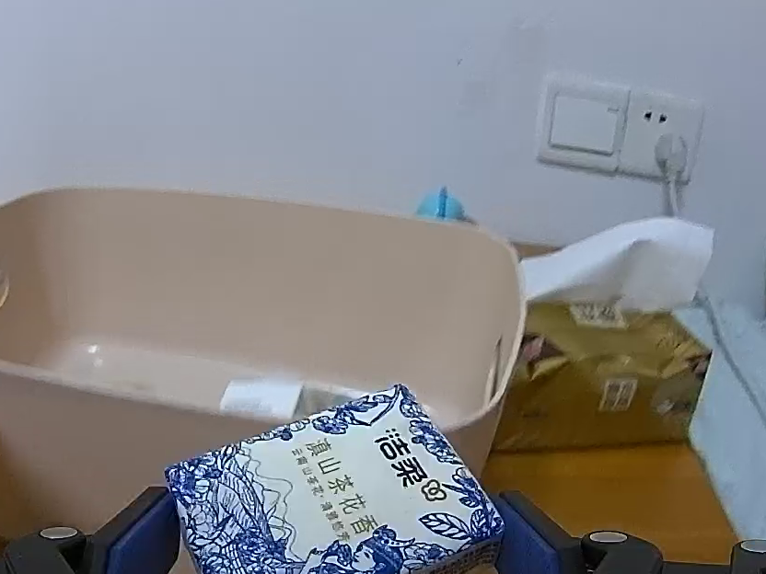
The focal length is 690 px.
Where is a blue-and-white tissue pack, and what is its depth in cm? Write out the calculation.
Position in the image: (332, 519)
Edge pixels: (196, 573), (471, 473)
Apparent size = √((471 − 196)² + (573 − 473)²) = 293 px
Real size ≈ 5.7 cm
Distance = focal length × real size ÷ apparent size = 690 × 5.7 ÷ 293 = 13.4 cm
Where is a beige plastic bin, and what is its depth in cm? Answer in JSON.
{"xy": [197, 230], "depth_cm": 40.3}
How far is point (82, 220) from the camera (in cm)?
41.2
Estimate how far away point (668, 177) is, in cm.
64.8
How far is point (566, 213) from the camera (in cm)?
68.4
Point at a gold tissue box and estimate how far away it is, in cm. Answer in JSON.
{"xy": [598, 370], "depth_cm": 35.6}
